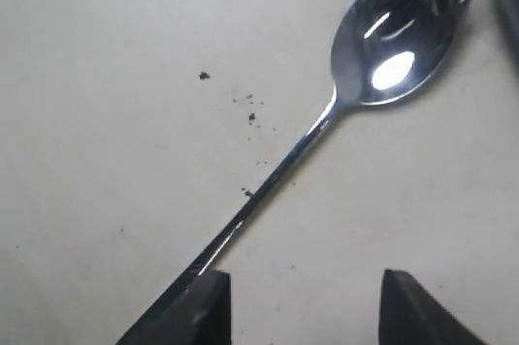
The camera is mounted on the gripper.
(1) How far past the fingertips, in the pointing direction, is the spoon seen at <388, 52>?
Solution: Approximately 8.1cm.
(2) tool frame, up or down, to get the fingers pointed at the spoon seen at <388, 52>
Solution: Move up.
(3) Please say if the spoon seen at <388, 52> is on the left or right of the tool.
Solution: Right, as far as I can tell.
